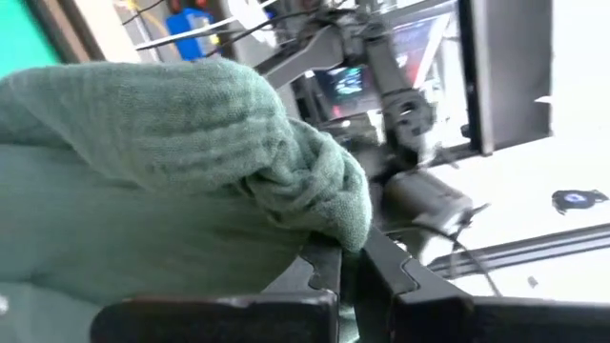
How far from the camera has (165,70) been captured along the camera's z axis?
8.3cm

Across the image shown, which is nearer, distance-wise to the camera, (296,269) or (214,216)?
(296,269)

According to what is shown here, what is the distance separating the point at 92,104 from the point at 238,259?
6.6cm

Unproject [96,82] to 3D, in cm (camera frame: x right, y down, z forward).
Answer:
(-5.8, -2.5, 8.4)

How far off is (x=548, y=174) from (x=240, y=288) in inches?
118.32

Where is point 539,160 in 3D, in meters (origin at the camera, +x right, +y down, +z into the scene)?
(1.945, -0.118, 2.558)

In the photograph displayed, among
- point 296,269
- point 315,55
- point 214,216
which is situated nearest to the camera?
point 296,269

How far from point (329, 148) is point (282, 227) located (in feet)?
0.09

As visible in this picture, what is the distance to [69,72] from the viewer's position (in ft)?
0.28

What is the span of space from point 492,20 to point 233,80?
282.2 cm

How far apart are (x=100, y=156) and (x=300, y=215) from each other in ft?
0.20

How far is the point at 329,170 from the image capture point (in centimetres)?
8.7

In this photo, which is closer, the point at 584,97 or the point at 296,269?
the point at 296,269

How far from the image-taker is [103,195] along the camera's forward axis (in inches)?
4.17

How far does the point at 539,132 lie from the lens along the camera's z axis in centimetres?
266.5

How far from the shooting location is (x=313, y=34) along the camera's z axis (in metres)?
0.48

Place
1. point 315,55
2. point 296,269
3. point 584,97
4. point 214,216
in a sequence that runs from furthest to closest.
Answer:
1. point 584,97
2. point 315,55
3. point 214,216
4. point 296,269

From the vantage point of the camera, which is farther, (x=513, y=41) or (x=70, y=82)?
(x=513, y=41)

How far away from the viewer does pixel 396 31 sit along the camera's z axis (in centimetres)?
70.7

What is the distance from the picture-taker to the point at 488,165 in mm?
2718

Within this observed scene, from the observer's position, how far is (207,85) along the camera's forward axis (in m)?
0.08

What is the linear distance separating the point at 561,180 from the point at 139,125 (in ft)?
9.85

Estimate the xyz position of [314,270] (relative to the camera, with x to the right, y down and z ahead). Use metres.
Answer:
(0.001, 0.020, 0.066)
